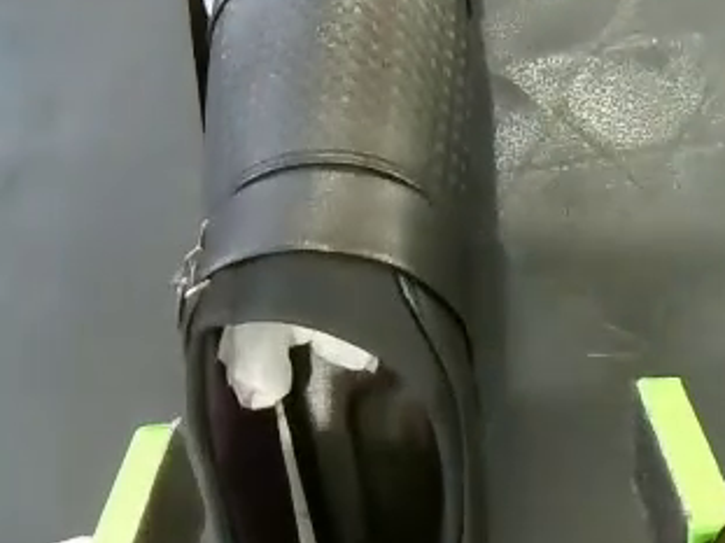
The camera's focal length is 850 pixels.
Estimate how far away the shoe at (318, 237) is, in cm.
21.4
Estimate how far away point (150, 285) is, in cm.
29.8
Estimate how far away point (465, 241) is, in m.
0.212
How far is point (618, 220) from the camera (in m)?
0.258
